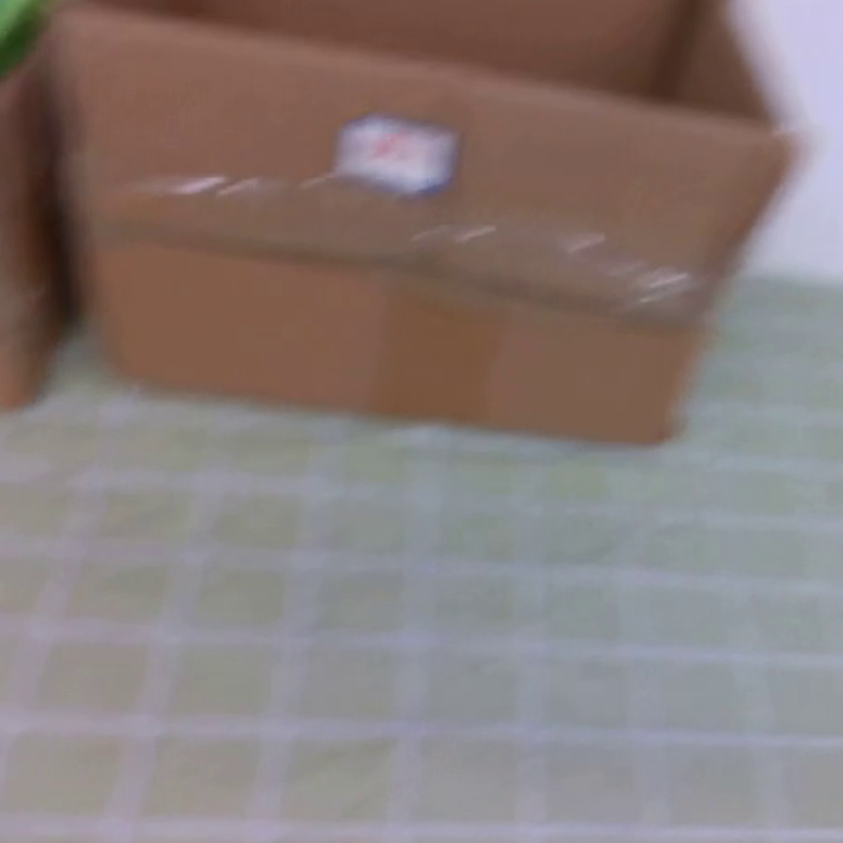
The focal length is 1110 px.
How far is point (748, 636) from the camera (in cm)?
50.7
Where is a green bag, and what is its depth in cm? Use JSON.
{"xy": [19, 4], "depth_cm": 45.6}
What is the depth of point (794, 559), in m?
0.545
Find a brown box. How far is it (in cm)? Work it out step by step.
Location: (442, 197)
Endpoints: (81, 207), (765, 207)
Span in pixels = 765 - 81 = 684 px
Real span: about 28.2 cm
Distance from the camera = focal length * real span / span in pixels = 1110 * 28.2 / 684 = 45.8 cm
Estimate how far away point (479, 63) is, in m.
0.613
